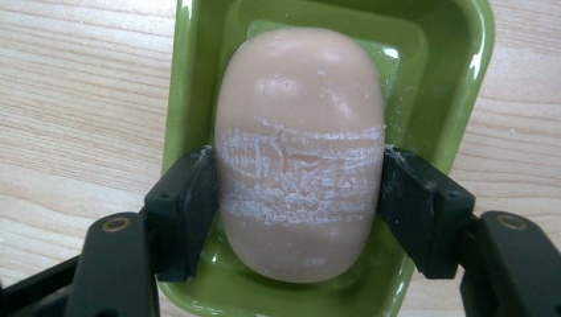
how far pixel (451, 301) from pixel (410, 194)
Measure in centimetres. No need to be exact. approx. 10 cm
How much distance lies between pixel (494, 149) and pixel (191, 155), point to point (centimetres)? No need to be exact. approx. 12 cm
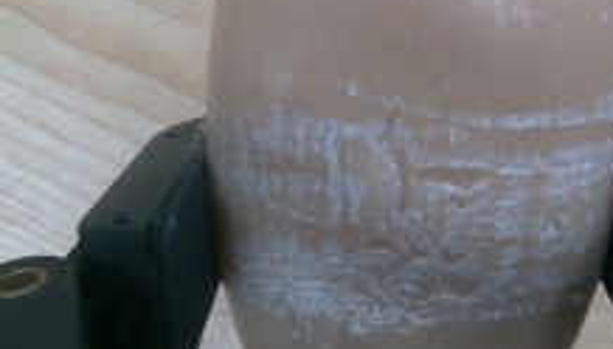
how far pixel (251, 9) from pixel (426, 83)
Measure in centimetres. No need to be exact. approx. 2 cm
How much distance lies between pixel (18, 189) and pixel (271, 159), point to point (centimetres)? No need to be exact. approx. 15 cm
